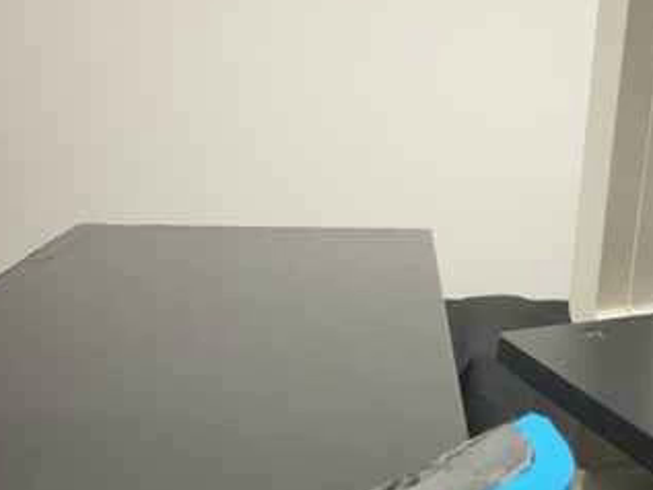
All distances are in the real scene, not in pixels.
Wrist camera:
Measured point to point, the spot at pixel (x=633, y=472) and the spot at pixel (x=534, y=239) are 635 mm apart.
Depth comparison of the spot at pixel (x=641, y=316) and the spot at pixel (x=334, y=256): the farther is the spot at pixel (x=334, y=256).
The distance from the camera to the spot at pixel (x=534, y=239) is 989 mm.
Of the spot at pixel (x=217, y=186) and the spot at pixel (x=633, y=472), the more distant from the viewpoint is the spot at pixel (x=217, y=186).
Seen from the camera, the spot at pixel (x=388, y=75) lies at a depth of 960 mm.
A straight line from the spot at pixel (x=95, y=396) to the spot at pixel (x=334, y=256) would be 237 mm long.
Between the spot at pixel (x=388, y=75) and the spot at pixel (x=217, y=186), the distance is 220 mm.
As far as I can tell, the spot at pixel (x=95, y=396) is 364 mm from the camera.
